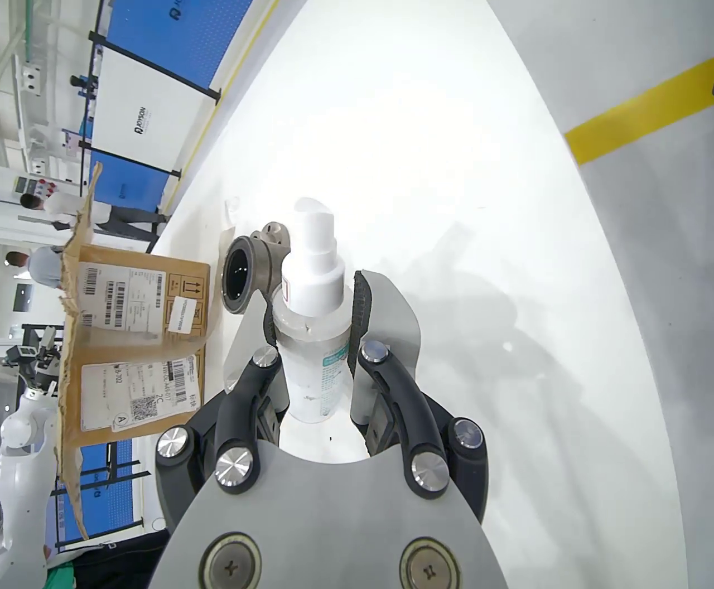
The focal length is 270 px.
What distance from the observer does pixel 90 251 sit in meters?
0.328

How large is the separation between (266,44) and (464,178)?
2.654 meters

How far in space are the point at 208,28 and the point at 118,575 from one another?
347.6cm

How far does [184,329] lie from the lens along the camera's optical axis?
1.274 ft

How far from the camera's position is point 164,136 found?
312.4 centimetres

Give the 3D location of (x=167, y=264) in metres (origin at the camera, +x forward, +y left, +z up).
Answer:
(0.382, 0.245, 0.036)

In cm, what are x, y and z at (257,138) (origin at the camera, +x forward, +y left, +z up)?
(33.8, 10.6, 19.2)

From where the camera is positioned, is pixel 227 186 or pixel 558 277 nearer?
pixel 558 277

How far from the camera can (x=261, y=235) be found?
0.273m

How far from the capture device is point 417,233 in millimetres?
160

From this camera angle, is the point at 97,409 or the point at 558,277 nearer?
the point at 558,277

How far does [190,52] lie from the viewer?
2335 mm

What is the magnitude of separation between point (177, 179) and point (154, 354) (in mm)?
4300

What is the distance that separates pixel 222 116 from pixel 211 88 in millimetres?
435

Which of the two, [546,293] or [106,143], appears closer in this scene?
[546,293]

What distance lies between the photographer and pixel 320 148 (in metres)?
0.239

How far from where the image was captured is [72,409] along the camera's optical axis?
29.2cm

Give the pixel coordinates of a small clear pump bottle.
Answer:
(314, 312)
